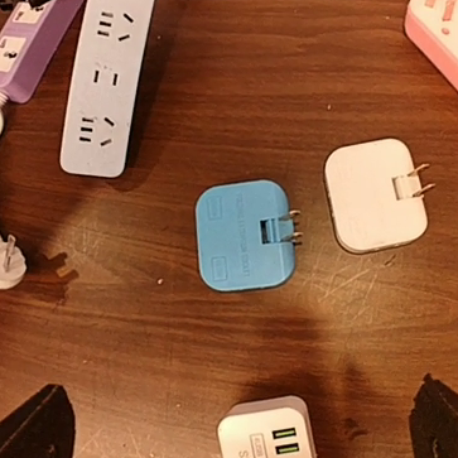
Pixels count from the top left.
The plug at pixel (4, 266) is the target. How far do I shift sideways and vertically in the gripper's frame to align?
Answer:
159 mm left / 67 mm down
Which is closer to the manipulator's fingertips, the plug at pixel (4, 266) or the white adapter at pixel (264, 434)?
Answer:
white adapter
